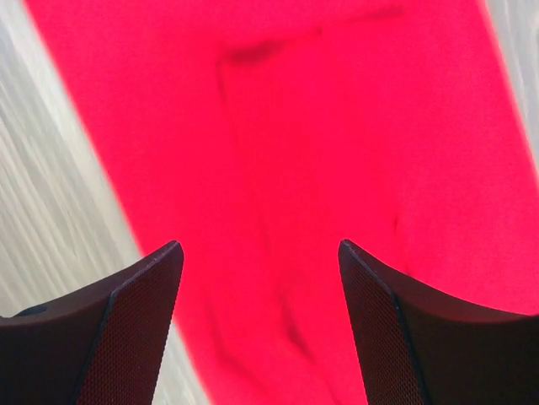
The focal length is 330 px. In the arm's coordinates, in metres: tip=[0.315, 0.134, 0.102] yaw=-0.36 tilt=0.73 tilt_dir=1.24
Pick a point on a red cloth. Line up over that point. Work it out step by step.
Red cloth: at (264, 131)
Spot straight below the gripper: (265, 215)
Gap right in the image ≈ 0.000 m
Gap up in the image ≈ 0.059 m
Image right, in the arm's axes = (cos(yaw), sin(yaw)) = (cos(-0.36), sin(-0.36)) = (0.936, -0.352)
Image up, in the arm's axes = (-sin(yaw), cos(yaw)) = (0.352, 0.936)
Move = gap right × image right + gap up × image up = 0.000 × (0.936, -0.352) + 0.059 × (0.352, 0.936) = (0.021, 0.055) m
Target = tip + move = (0.315, 0.134) + (0.021, 0.055) = (0.336, 0.189) m
Distance to move = √(0.021² + 0.055²) = 0.059 m
Already lined up (within 0.02 m)? 0.059 ≥ 0.02, so no
